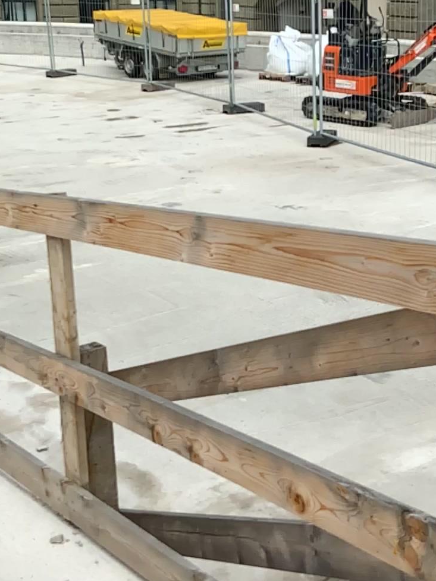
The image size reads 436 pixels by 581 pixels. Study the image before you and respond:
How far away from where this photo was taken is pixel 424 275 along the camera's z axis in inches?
62.4

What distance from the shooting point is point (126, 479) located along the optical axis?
431cm

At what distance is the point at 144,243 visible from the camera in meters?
2.36

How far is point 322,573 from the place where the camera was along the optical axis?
3.60 metres

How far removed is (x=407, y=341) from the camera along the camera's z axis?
6.20 ft

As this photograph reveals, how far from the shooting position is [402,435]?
4.60 m

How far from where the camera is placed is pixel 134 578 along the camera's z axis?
275 cm

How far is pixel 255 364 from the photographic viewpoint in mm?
2359

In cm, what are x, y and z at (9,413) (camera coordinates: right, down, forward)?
(-104, 62, 489)

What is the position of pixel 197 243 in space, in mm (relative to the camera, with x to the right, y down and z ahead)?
(-46, -106, 2147)

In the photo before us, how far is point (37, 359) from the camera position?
10.1 ft

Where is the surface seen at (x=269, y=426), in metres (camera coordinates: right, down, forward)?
(0.26, 0.69, 4.82)
